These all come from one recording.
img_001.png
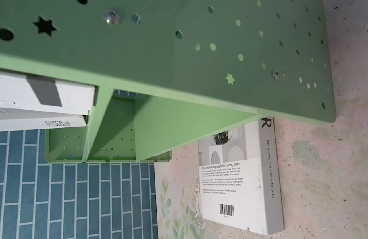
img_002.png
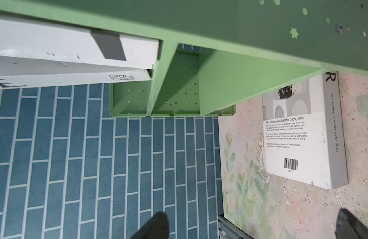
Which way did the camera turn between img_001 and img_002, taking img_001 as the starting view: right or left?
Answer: left
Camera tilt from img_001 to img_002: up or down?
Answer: down
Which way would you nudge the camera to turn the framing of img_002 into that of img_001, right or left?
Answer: right
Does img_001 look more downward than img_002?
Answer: no
